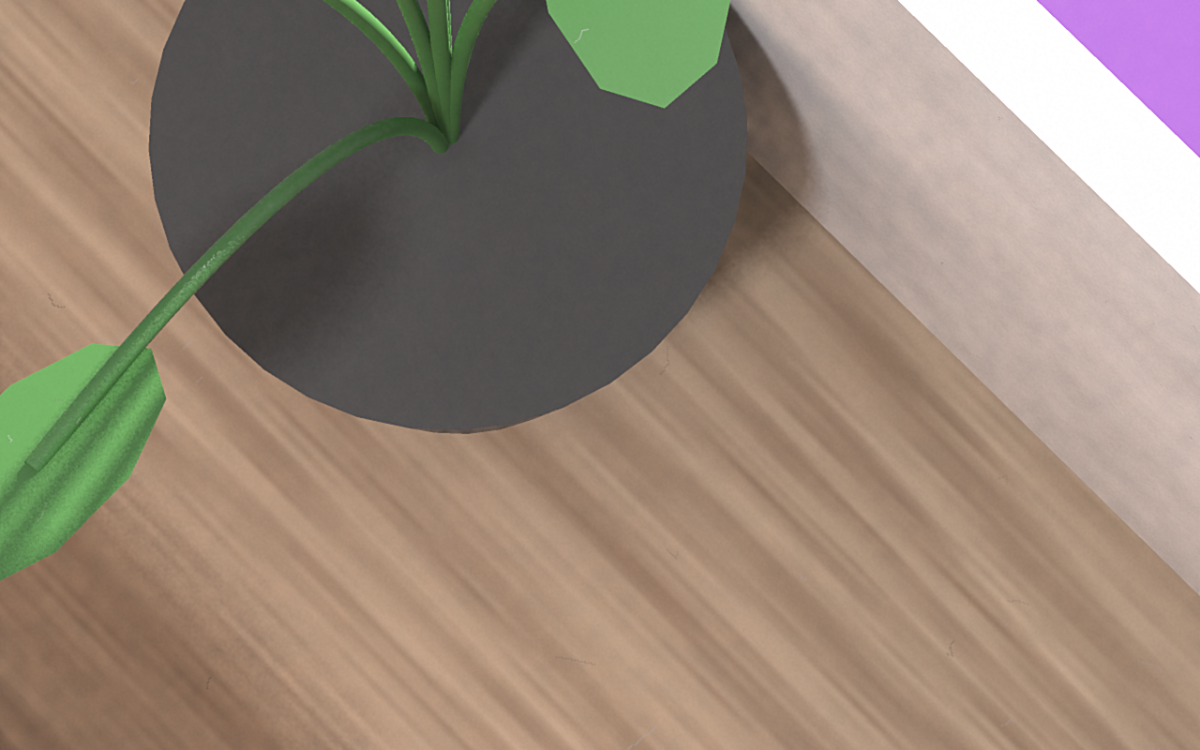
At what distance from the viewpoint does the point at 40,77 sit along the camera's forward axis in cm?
116.7

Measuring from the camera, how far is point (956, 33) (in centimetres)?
93.9

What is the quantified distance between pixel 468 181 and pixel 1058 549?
0.20 metres

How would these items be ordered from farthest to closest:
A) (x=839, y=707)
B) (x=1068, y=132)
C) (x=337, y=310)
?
(x=839, y=707), (x=337, y=310), (x=1068, y=132)

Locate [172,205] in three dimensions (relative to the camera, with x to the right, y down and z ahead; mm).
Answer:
(-96, -38, 1037)

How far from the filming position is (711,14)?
864 millimetres

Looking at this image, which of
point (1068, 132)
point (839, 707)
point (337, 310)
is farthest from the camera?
point (839, 707)

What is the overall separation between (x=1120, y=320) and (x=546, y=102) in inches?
5.59

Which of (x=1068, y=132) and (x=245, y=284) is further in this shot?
(x=245, y=284)

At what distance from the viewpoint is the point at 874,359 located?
1156mm

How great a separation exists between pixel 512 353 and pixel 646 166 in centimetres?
5.3

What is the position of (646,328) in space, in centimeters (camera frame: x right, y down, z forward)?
(1.0, -1.0, 103.3)

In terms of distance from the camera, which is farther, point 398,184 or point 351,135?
point 398,184

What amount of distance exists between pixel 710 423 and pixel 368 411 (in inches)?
5.80

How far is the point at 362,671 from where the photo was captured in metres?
1.14

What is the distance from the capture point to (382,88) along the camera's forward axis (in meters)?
1.04

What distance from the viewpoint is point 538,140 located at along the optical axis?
1.04 m

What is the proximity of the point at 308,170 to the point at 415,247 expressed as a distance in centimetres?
11.2

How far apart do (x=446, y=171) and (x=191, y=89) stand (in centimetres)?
6.1

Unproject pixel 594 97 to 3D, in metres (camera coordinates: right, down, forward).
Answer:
(-0.001, -0.063, 1.042)

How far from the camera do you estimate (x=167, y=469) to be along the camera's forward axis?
3.771 ft

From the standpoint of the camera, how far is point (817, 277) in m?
1.16
